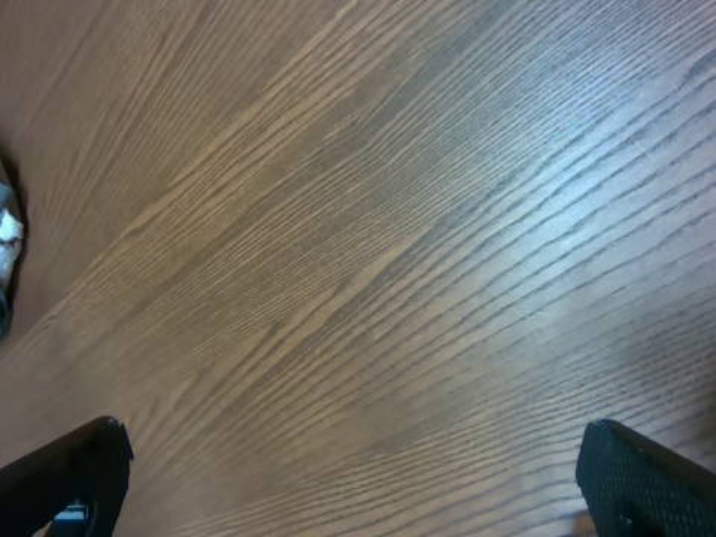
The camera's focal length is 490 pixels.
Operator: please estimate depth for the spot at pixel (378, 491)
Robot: 34.2 cm
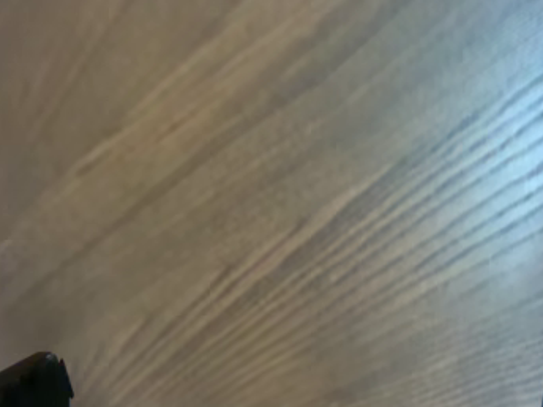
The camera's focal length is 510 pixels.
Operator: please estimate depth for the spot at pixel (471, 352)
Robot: 28.5 cm
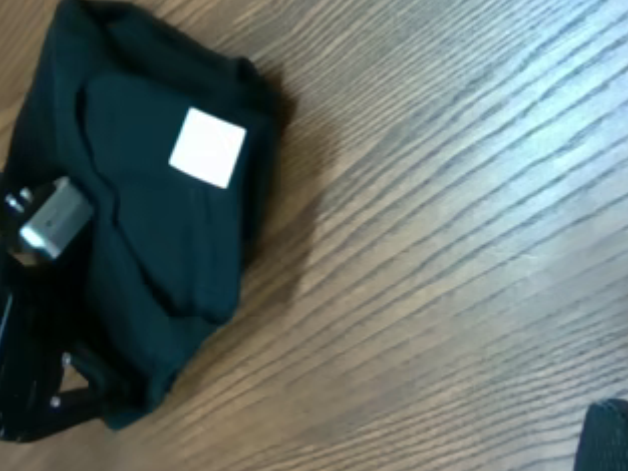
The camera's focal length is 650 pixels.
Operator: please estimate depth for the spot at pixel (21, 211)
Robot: 33.0 cm
